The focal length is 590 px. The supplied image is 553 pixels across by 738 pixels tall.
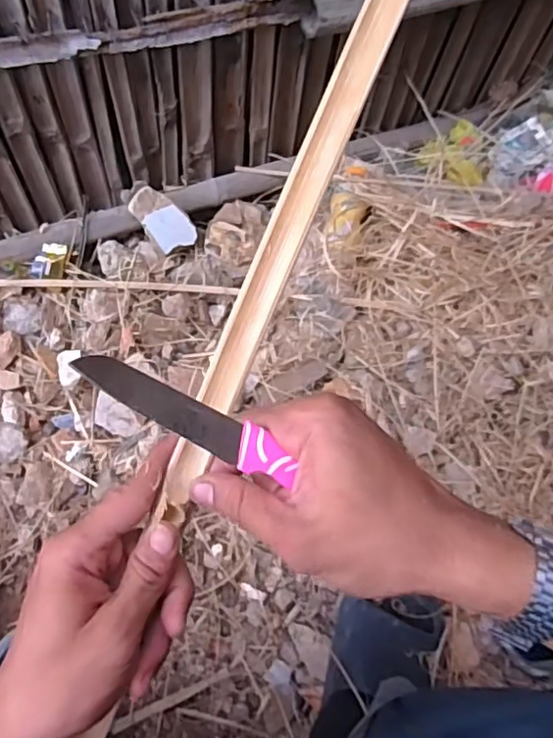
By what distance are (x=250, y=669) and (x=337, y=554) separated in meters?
0.57

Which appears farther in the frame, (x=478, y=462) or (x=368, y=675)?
(x=478, y=462)

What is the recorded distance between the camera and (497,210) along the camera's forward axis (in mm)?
935

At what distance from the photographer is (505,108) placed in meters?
1.07

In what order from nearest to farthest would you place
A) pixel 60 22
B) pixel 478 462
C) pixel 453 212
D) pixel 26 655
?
pixel 26 655 → pixel 60 22 → pixel 478 462 → pixel 453 212

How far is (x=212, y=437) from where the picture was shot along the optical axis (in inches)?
11.69

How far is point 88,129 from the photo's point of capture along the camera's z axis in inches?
29.94

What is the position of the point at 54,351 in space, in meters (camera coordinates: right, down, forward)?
(-0.327, -0.033, 0.810)

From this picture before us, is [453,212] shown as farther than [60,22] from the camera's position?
Yes

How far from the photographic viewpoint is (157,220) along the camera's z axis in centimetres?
86.3

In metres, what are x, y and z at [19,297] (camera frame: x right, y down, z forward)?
(-0.398, -0.116, 0.839)

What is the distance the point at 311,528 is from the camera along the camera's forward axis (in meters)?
0.28

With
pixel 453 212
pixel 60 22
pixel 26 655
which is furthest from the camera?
pixel 453 212

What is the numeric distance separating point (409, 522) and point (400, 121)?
36.77 inches

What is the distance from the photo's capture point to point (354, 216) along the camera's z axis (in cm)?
93.4

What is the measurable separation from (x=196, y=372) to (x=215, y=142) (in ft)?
1.17

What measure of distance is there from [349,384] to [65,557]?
61.2 centimetres

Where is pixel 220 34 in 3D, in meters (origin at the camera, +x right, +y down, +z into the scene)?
(-0.077, -0.436, 0.704)

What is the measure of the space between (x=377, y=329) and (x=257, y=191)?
0.992ft

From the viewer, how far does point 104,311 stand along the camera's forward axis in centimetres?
81.8

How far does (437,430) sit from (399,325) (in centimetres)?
17.9

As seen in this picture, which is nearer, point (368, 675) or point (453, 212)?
point (368, 675)

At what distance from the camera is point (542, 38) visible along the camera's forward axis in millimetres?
1027
